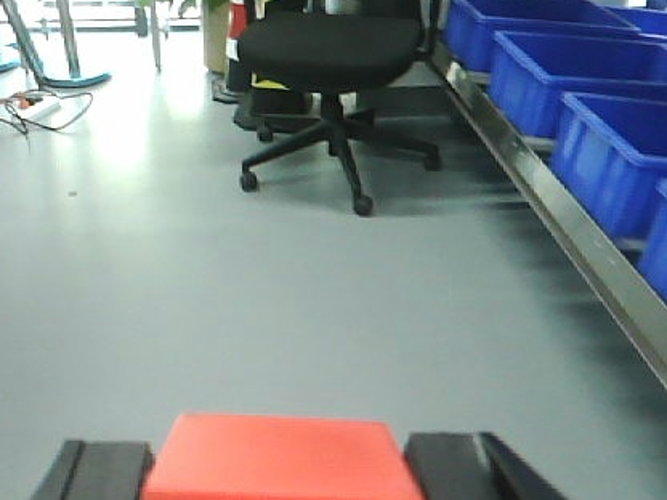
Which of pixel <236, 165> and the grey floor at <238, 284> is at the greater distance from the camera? pixel <236, 165>
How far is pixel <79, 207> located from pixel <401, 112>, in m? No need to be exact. about 1.2m
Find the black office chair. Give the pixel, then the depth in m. <335, 28>, 2.3m
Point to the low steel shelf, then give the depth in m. <632, 324>, 1.4m
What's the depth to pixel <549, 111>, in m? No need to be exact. about 1.8m
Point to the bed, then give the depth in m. I don't see any bed in this image.
